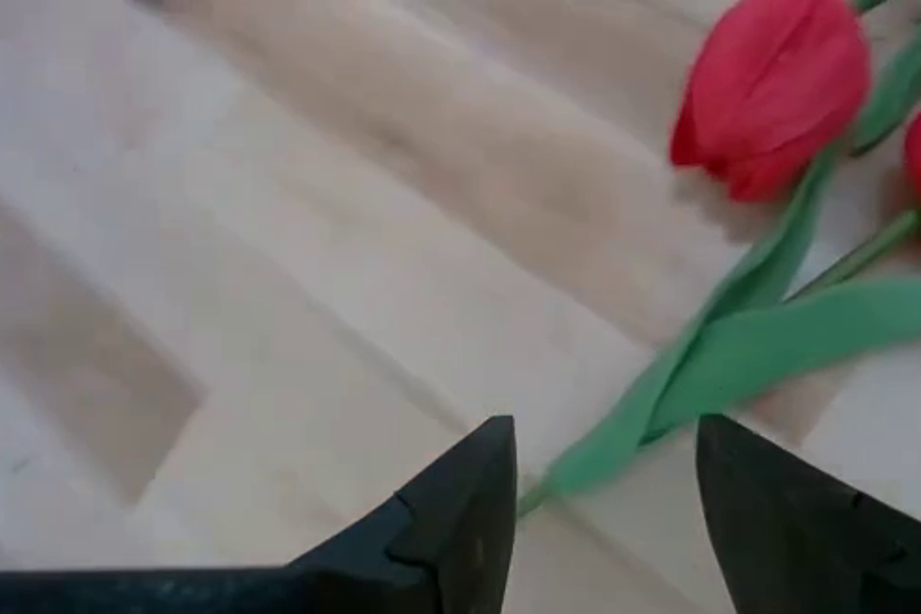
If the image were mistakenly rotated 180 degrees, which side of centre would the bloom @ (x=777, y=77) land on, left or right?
left
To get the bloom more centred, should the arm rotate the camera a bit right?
yes
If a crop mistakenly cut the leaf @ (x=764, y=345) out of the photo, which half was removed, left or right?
right
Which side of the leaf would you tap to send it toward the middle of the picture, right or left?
right
